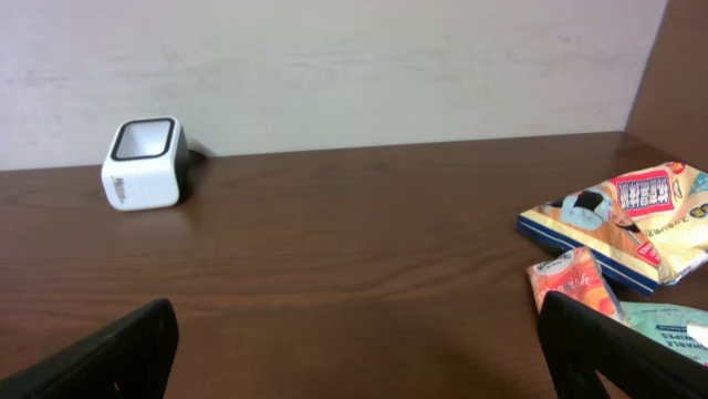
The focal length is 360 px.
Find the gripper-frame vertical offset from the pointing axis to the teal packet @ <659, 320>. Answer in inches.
The up/down move of the end effector in its own frame that lines it up with the teal packet @ <659, 320> is 4.8 inches down.
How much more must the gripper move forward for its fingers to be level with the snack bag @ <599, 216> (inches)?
Projected onto the approach axis, the distance from the fingertips to the snack bag @ <599, 216> comes to 8.8 inches.
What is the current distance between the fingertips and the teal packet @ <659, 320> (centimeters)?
Measured at the fingertips, my distance to the teal packet @ <659, 320> is 29.1 centimeters.
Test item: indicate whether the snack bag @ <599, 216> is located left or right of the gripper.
For alignment with the snack bag @ <599, 216>, the direction of travel is right.
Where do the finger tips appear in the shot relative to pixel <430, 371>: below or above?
In the shot, the finger tips are above pixel <430, 371>.
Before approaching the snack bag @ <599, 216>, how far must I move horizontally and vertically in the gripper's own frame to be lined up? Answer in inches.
The alignment correction needed for the snack bag @ <599, 216> in the end effector's frame is 9.0 inches right and 3.2 inches down.
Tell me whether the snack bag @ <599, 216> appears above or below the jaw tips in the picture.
In the picture, the snack bag @ <599, 216> is above the jaw tips.
